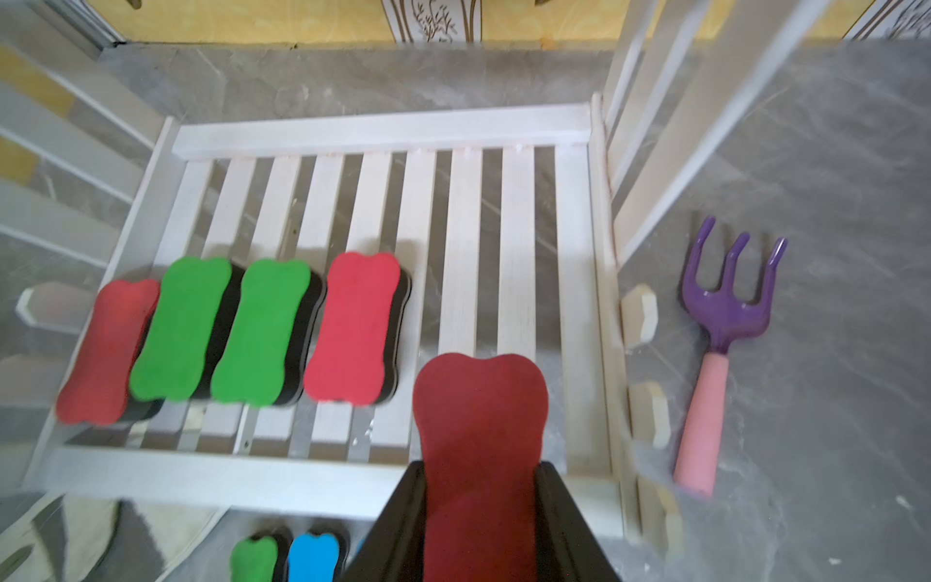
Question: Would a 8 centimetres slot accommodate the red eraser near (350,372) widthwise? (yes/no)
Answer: yes

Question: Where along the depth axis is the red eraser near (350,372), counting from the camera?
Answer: About 15.2 centimetres.

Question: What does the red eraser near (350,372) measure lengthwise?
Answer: It comes to about 6.7 centimetres.

